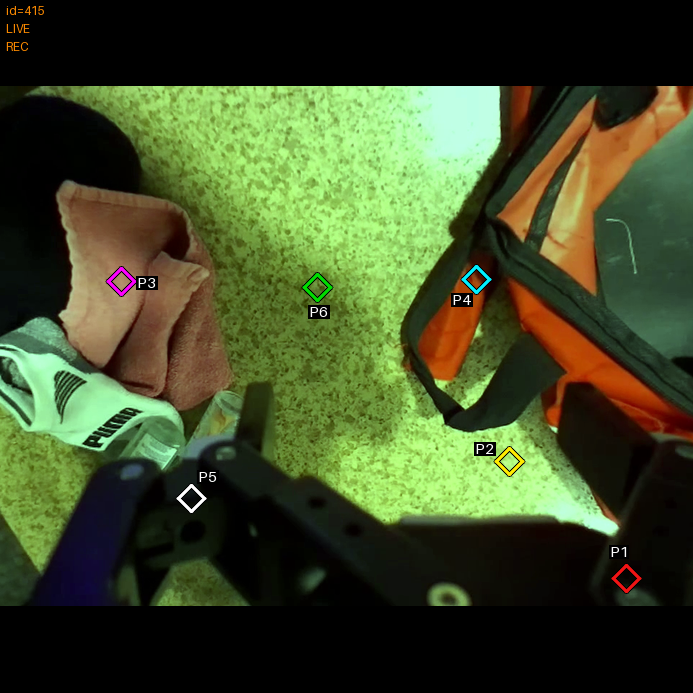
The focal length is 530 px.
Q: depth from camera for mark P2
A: roughly 45.4 centimetres
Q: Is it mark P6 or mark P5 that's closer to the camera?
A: mark P5
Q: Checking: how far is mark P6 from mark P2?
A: roughly 21.8 centimetres
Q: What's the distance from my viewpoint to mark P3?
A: roughly 36.7 centimetres
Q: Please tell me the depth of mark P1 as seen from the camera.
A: roughly 7.5 centimetres
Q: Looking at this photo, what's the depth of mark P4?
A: roughly 39.3 centimetres
